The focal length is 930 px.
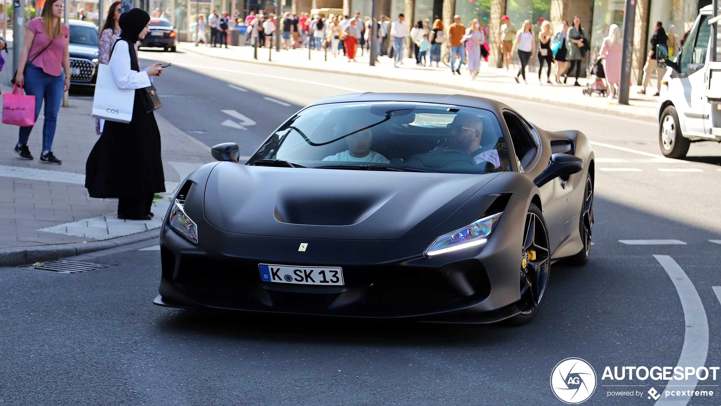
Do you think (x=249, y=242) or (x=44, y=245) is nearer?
(x=249, y=242)

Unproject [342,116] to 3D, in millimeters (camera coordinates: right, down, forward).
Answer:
(-114, -534, 5758)

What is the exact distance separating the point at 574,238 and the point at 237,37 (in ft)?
185

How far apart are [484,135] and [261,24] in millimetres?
50336

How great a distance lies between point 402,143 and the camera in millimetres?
5453

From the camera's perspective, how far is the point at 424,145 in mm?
5438

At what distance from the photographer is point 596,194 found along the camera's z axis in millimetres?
10484

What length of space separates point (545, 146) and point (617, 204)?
384 cm

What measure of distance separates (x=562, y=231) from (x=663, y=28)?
19991 millimetres

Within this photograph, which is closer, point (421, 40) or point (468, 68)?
point (468, 68)

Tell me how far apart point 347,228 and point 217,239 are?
25.6 inches

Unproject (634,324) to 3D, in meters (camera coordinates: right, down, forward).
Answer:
(1.52, 0.67, 5.14)

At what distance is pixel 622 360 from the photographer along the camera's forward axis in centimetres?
441

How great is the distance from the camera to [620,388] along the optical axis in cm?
400

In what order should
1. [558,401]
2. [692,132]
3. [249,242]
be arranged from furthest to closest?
1. [692,132]
2. [249,242]
3. [558,401]

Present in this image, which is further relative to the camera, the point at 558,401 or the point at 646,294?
the point at 646,294

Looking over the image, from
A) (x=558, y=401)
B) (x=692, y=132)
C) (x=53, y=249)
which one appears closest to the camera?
(x=558, y=401)

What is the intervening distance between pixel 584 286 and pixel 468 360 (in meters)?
2.07

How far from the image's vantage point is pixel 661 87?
1496cm

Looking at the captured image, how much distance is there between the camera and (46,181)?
31.2 ft

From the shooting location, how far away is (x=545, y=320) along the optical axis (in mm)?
5145

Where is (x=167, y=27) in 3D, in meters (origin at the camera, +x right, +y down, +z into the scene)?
(-9.39, -8.55, 45.16)

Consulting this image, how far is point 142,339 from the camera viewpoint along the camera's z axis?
4656mm
